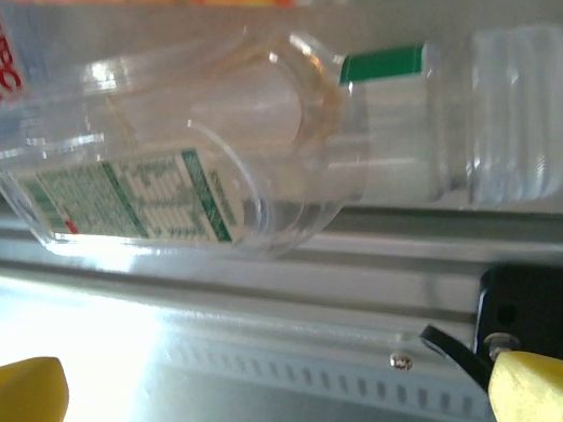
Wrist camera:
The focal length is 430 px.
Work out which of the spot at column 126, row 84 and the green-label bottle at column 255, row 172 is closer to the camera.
The green-label bottle at column 255, row 172, I think.

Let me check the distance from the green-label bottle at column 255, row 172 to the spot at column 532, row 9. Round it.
It's about 0.08 metres.

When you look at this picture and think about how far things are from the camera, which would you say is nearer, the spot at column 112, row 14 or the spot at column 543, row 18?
The spot at column 543, row 18 is closest.

